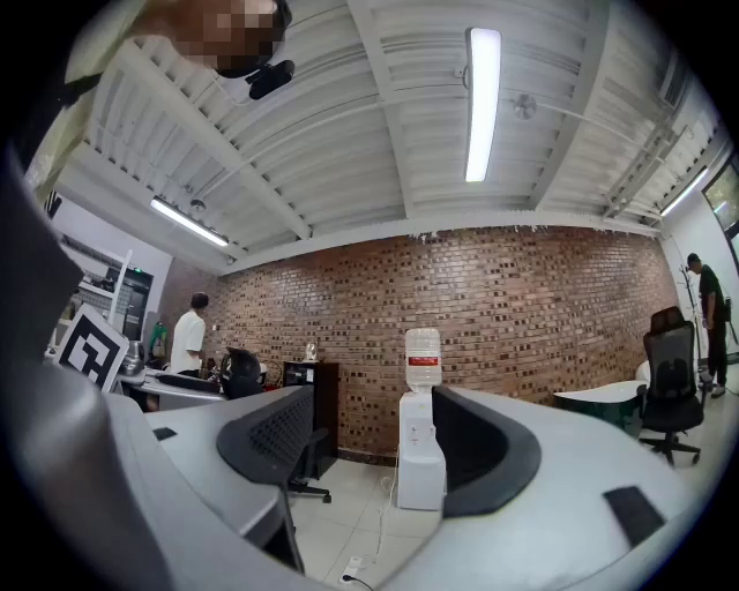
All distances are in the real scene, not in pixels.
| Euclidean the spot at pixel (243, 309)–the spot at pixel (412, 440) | 278.0cm |
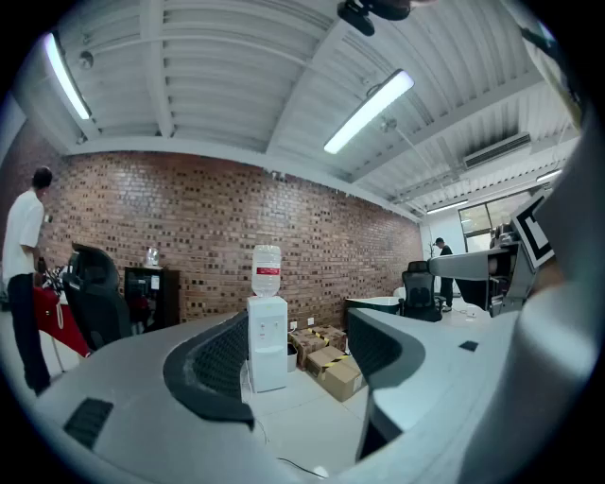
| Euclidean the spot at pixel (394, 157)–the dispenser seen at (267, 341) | 285.4cm |
